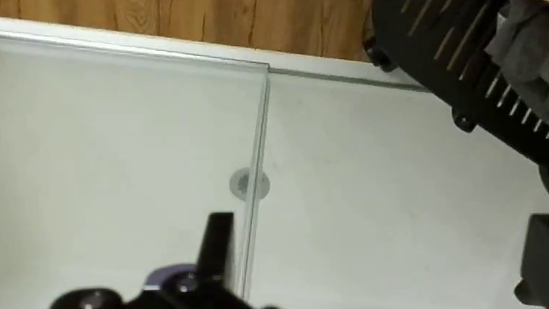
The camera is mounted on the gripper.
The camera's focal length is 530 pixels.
In this photo, does the point at (547, 248) lie less than 0.2m from the point the shot was taken from?
(A) Yes
(B) No
(A)

is the point at (226, 242) closer than 0.22m to the camera
(A) Yes
(B) No
(A)

Looking at this photo, what's the depth of the point at (541, 295)?
(A) 0.15m
(B) 0.27m
(A)

